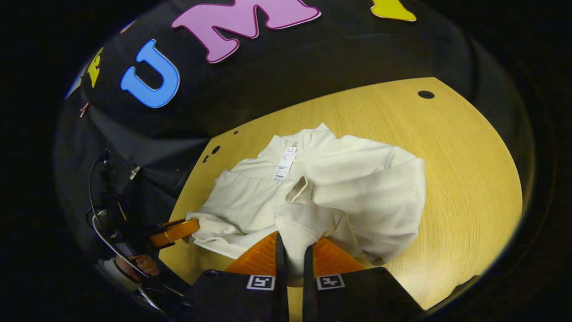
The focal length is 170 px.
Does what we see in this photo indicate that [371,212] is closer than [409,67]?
Yes

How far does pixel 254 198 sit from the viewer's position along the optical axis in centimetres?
37.3

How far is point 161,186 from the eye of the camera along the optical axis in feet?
2.725

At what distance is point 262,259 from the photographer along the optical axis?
0.280ft

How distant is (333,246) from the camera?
4.00 inches

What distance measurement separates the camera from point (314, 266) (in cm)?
7.8

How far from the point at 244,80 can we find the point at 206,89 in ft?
0.476

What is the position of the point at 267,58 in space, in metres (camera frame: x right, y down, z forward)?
(-0.055, -0.339, 0.379)

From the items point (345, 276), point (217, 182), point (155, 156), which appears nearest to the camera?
point (345, 276)

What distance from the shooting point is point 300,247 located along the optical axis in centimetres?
10.5

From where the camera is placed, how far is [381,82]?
1.441 feet

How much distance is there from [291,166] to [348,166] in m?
0.139

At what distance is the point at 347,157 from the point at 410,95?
0.346m

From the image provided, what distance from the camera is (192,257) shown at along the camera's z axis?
0.352 meters

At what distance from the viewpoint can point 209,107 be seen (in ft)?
1.813

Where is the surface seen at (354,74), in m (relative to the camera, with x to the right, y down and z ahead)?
(0.219, -0.320, 0.421)

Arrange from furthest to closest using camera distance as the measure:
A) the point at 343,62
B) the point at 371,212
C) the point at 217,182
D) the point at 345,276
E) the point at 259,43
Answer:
the point at 217,182 → the point at 343,62 → the point at 259,43 → the point at 371,212 → the point at 345,276

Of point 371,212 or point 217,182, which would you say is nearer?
point 371,212

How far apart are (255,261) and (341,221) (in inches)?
3.70

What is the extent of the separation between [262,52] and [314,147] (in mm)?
343

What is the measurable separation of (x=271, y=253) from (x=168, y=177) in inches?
42.73

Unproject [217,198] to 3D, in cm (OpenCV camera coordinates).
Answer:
(-20.7, 12.6, 44.1)

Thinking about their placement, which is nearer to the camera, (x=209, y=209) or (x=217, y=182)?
(x=209, y=209)
